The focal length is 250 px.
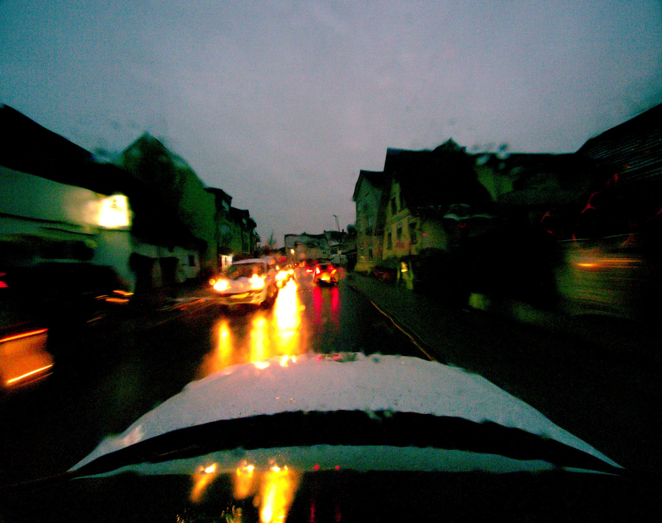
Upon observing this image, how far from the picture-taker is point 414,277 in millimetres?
13856

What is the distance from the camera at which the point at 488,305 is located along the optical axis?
22.0ft

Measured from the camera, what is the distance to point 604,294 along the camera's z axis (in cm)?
317

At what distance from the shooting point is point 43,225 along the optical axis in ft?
28.5

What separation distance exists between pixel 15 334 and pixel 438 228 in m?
14.9

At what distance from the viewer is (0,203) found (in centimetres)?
751

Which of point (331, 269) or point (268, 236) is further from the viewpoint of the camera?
point (268, 236)

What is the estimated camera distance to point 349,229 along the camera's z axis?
56569 millimetres

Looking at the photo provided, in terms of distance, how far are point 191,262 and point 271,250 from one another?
2637 cm

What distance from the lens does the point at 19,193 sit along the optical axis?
26.2ft

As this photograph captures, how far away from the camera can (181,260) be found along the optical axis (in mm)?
19067

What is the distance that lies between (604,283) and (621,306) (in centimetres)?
32

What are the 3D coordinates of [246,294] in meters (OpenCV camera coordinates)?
(-3.07, 1.18, 8.51)

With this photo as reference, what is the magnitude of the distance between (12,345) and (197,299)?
335 inches

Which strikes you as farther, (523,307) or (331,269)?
(331,269)

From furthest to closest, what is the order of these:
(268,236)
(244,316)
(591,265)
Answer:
1. (268,236)
2. (244,316)
3. (591,265)

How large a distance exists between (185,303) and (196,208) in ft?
53.1

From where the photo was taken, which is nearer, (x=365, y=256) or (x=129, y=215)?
(x=129, y=215)

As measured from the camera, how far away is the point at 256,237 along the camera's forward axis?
179 feet

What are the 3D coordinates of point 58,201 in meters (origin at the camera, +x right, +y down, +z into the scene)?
(-10.20, -2.14, 9.12)

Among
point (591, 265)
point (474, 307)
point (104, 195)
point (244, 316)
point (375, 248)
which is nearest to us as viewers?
point (591, 265)

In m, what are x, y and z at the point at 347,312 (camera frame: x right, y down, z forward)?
(0.37, 1.54, 7.39)

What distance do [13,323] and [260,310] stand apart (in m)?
6.11
